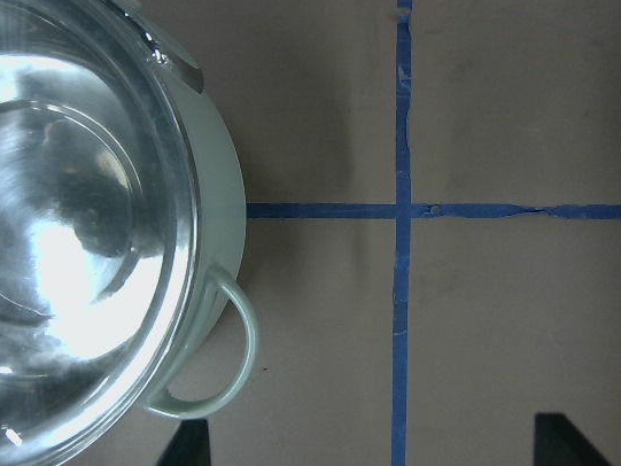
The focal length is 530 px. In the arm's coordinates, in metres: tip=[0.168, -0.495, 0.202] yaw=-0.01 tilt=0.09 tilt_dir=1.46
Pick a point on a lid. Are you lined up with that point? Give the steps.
Lid: pixel (77, 206)
Going straight down, the gripper lands at: (344, 321)
Offset right in the image ≈ -0.157 m
Offset up in the image ≈ 0.078 m
Image right, in the arm's axes = (cos(yaw), sin(yaw)) = (cos(-0.01), sin(-0.01)) = (1.000, -0.010)
Image up, in the arm's axes = (-sin(yaw), cos(yaw)) = (0.010, 1.000)
Move = offset right * image right + offset up * image up = -0.157 * (1.000, -0.010) + 0.078 * (0.010, 1.000) = (-0.156, 0.080) m
Target = tip + move = (0.168, -0.495) + (-0.156, 0.080) = (0.012, -0.415) m
Length of the move = sqrt((-0.156)^2 + 0.080^2) = 0.175 m
Lined up (within 0.02 m)? 0.175 >= 0.02, so no
